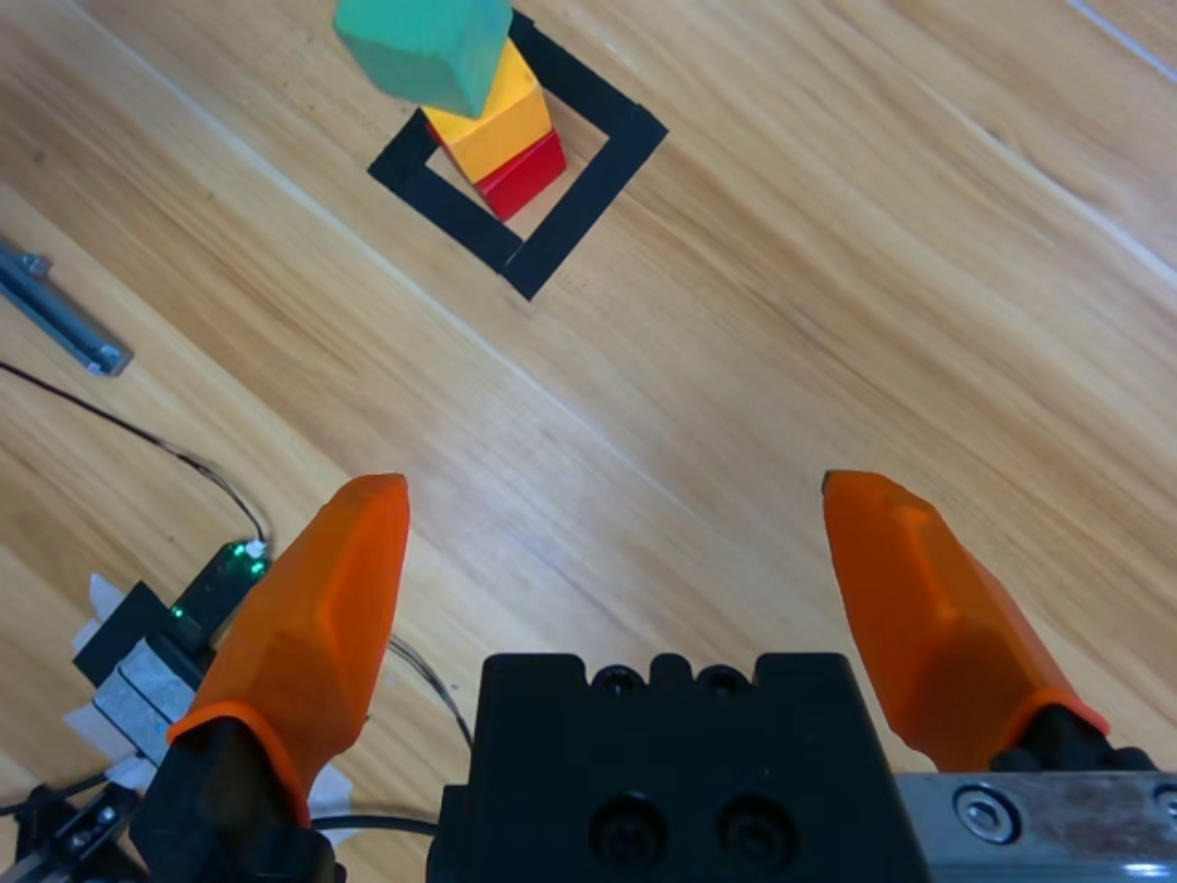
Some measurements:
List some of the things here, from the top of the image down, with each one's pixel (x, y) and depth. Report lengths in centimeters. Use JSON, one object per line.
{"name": "green block", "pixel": [442, 54], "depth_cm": 21.3}
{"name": "yellow block", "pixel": [515, 116], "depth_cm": 26.7}
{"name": "black square tape outline", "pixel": [633, 135], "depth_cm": 33.4}
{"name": "red block", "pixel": [519, 181], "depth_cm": 31.5}
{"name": "gray metal bar", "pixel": [24, 282], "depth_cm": 34.3}
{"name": "black electronic device", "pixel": [182, 635], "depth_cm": 34.0}
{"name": "gray metal bar", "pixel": [1034, 826], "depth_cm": 7.1}

